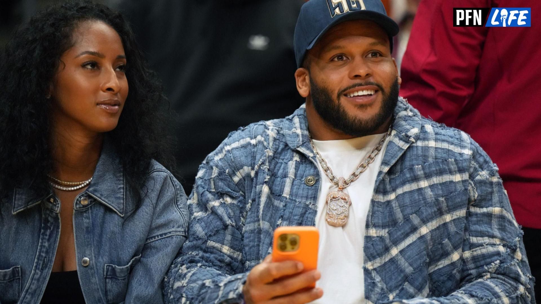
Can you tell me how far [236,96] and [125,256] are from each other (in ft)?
4.72

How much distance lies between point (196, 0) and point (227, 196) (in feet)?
4.65

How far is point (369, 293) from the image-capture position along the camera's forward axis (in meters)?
4.71

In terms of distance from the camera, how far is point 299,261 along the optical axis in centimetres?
388

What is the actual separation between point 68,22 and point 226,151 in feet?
2.59

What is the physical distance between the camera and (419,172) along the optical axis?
4973mm

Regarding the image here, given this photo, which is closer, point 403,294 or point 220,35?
point 403,294

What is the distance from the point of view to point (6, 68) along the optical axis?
515cm

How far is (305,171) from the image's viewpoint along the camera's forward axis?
16.9 ft

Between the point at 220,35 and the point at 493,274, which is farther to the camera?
the point at 220,35

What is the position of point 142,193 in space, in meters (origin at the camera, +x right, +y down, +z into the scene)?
(-0.49, 0.16, 5.16)

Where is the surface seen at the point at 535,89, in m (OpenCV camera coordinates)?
(1.05, -0.25, 5.38)

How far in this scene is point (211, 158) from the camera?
5.34m

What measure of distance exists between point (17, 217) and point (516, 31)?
207 cm

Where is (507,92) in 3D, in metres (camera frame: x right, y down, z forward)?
(0.95, -0.24, 5.46)

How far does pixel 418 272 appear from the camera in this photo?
15.8ft

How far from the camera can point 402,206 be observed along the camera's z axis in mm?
4930

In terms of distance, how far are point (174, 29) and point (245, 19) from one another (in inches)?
13.1

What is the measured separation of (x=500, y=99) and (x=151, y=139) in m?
1.42

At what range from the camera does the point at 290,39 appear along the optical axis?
20.5ft

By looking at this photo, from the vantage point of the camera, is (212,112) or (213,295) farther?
(212,112)
